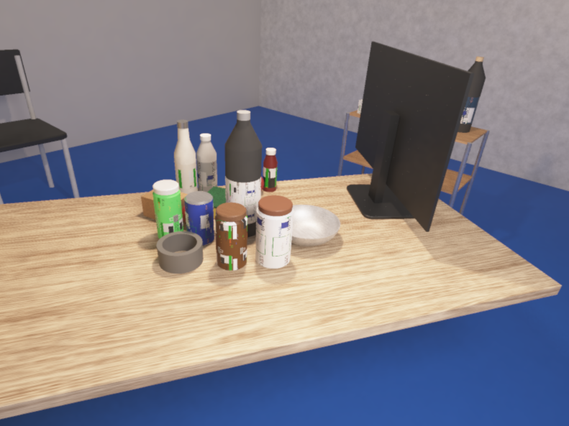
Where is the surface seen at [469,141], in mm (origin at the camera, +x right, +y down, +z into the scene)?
(775, -301, 1606)

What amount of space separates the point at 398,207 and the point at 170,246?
2.191ft

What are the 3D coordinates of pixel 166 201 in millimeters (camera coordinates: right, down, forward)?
(-272, -27, 882)

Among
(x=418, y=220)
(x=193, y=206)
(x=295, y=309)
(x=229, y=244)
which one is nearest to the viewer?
(x=295, y=309)

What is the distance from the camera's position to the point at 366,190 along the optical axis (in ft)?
4.101

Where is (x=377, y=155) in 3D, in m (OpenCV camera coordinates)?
(0.276, -0.171, 1.140)

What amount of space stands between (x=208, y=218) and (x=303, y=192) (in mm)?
411

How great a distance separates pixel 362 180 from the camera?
1339 mm

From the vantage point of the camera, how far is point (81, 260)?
862 millimetres

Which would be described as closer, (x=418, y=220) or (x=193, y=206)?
(x=193, y=206)

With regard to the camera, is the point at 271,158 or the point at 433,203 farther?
the point at 271,158

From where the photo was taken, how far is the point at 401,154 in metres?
1.042

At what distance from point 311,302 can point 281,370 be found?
2.402 ft

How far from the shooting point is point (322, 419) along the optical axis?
124.5 cm

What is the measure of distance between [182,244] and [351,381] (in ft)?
2.810

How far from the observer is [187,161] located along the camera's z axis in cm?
107.7

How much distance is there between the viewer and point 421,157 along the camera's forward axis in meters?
0.933

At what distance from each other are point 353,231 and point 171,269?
48.4 cm

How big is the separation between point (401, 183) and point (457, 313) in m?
0.377

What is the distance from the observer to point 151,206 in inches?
40.03

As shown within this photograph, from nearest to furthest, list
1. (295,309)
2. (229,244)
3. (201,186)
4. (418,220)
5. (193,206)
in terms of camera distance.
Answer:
1. (295,309)
2. (229,244)
3. (193,206)
4. (418,220)
5. (201,186)

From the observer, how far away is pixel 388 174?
1.129 metres

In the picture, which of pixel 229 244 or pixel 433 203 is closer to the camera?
pixel 229 244
